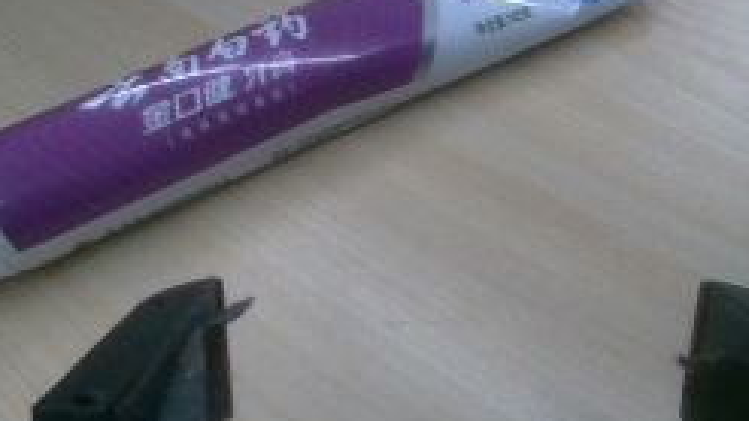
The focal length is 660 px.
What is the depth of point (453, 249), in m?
0.150
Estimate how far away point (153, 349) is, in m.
0.074
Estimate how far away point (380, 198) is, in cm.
15.9
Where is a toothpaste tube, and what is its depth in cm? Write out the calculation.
Pixel: (219, 110)
Edge pixels: (227, 35), (279, 155)
Size in the image = sqrt((279 - 227)^2 + (155 - 35)^2) = 131 px
Actual size: about 2.9 cm
Distance = focal length * actual size / size in the image = 660 * 2.9 / 131 = 14.6 cm
